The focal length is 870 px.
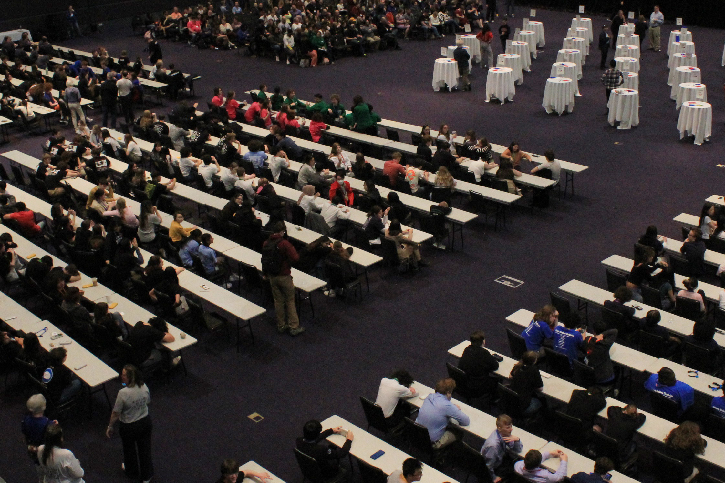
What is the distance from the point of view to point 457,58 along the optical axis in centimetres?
2157

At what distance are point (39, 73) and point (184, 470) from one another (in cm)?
1495

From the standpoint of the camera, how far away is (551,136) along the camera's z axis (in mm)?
18156

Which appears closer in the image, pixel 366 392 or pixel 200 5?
pixel 366 392

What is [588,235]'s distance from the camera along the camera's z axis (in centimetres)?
1353

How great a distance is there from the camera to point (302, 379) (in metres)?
10.2

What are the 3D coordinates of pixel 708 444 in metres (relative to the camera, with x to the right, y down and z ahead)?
(3.12, 1.83, 7.90)

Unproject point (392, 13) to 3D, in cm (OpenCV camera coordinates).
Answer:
(96, -736, 2803)

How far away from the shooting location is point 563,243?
13.3m

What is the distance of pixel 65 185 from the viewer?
1415 centimetres

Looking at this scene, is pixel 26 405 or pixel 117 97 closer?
pixel 26 405

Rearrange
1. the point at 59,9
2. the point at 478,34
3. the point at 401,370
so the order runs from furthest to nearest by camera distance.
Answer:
the point at 59,9 → the point at 478,34 → the point at 401,370

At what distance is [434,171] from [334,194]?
7.08ft

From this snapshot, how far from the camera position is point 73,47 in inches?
1105

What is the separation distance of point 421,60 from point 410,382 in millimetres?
17982

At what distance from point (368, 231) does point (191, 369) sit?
3356mm

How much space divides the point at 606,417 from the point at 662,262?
11.7ft

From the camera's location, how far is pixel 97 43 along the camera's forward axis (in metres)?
28.5

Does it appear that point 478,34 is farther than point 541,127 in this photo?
Yes

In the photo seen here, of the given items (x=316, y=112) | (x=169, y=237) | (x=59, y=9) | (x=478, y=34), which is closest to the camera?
(x=169, y=237)

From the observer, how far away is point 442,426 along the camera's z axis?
27.4 ft

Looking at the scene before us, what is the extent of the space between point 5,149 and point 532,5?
70.7 ft

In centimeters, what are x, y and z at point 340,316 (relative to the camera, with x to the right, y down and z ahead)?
(-29, 99, 1160)
